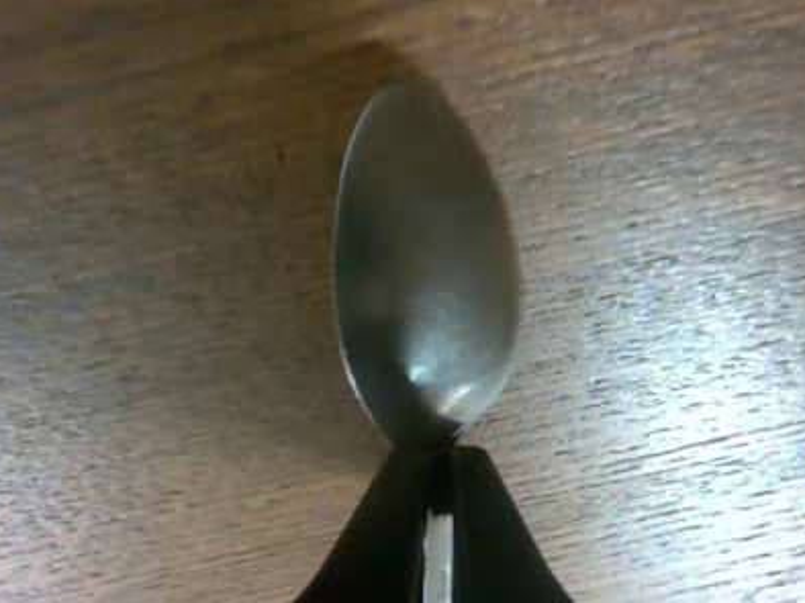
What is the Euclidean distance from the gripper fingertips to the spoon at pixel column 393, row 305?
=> ~1.1 in.
